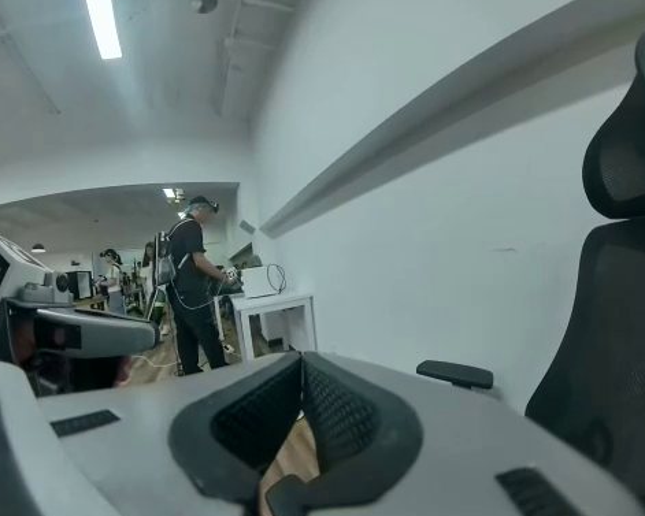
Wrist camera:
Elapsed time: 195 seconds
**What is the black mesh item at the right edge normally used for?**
Sitting on.

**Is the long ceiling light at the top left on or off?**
It is on.

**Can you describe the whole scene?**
This is an indoor workspace with white walls and a high ceiling, seen from behind a dark gripper over a pale surface. A person in dark clothes stands at a small white table, and more people and equipment are visible further back on the left. Part of a black mesh chair is at the right edge.

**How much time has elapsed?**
195 seconds have elapsed.

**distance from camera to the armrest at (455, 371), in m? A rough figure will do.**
0.5 m

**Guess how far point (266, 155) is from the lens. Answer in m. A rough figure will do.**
1.8 m

